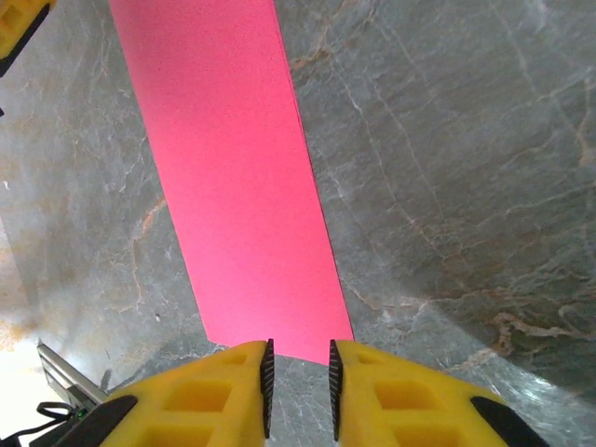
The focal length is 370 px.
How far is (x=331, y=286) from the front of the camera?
126 mm

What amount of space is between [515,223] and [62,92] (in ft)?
0.959

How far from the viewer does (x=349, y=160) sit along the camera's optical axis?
0.355 ft

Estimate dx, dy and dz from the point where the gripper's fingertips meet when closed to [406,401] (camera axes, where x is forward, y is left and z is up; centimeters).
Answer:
(-2.0, -2.1, -0.2)

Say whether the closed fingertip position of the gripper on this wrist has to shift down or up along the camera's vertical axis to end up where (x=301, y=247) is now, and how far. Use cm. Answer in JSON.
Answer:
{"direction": "up", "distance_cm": 2.6}

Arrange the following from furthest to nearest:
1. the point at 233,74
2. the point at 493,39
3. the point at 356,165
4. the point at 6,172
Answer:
the point at 6,172 > the point at 233,74 > the point at 356,165 > the point at 493,39

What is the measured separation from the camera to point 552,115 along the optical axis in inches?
2.87

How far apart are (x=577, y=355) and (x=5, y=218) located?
694 millimetres

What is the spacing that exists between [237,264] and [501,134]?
0.367 ft

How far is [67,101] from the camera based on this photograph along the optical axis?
0.252 metres

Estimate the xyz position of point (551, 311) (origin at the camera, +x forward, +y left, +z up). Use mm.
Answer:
(82, -57, -21)

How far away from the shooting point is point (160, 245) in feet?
0.682

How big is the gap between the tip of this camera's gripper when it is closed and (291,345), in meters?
0.058

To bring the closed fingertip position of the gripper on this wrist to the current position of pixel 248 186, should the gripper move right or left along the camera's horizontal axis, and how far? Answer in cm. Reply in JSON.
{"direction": "left", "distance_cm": 2.1}

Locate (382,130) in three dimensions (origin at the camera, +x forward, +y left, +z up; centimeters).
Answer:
(9.9, -2.2, 2.4)

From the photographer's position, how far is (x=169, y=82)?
0.510 ft

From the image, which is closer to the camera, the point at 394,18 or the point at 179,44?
the point at 394,18

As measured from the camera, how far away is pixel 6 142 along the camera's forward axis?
16.32 inches

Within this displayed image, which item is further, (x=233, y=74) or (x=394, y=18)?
(x=233, y=74)

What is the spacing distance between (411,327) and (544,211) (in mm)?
49

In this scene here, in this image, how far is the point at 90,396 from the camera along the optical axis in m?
0.432

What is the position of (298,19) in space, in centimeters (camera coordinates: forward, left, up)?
(10.8, 0.1, 6.0)

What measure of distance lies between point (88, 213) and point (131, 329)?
0.314ft

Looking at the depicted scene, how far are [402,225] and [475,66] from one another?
1.69 inches

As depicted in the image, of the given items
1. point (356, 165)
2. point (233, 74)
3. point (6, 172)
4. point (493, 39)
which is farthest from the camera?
point (6, 172)

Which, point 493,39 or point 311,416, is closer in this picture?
point 493,39

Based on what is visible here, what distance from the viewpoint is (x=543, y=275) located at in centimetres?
8.1
